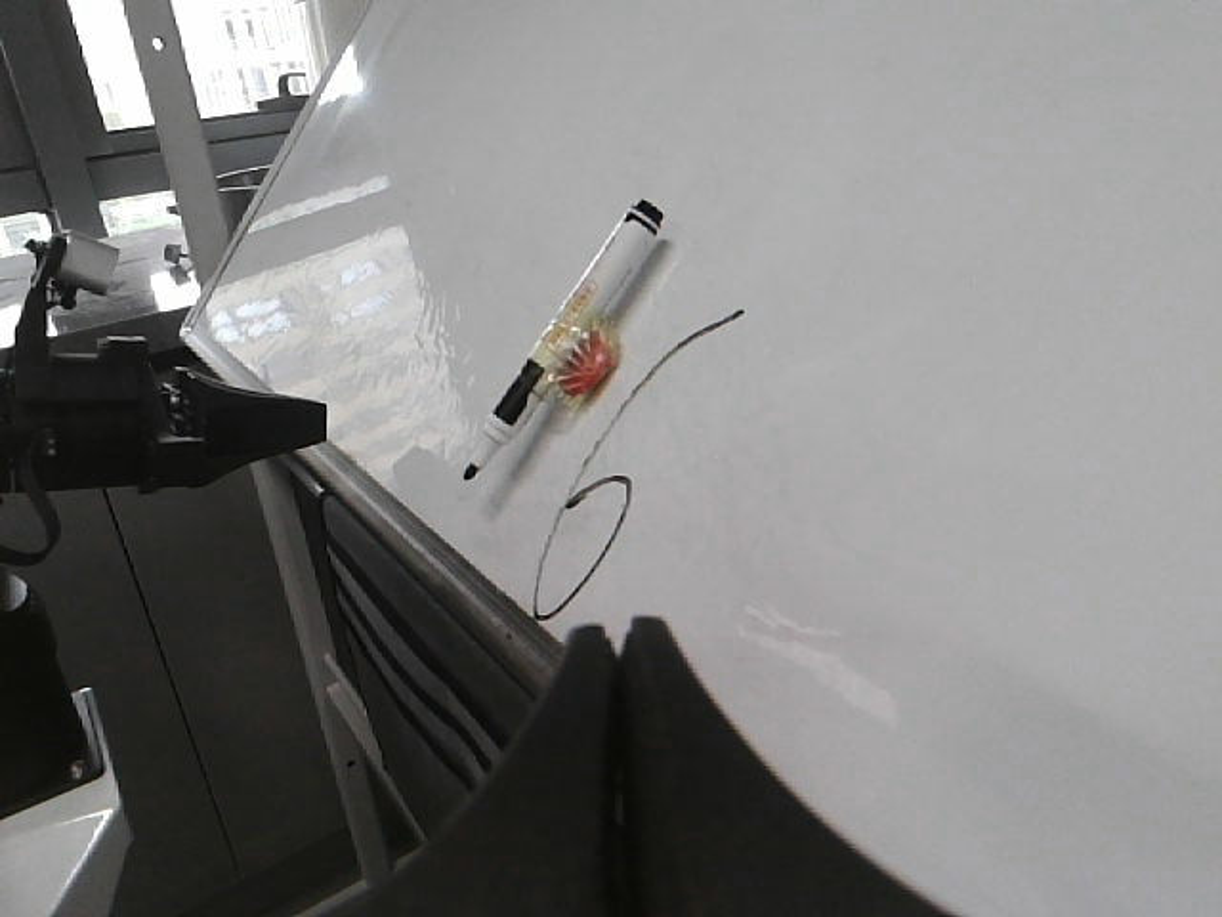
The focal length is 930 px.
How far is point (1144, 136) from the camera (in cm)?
26.6
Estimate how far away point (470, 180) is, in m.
0.564
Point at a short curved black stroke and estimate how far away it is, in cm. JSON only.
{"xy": [575, 495], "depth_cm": 38.2}
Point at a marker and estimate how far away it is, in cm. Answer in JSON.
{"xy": [625, 249], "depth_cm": 38.9}
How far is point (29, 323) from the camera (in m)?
0.409
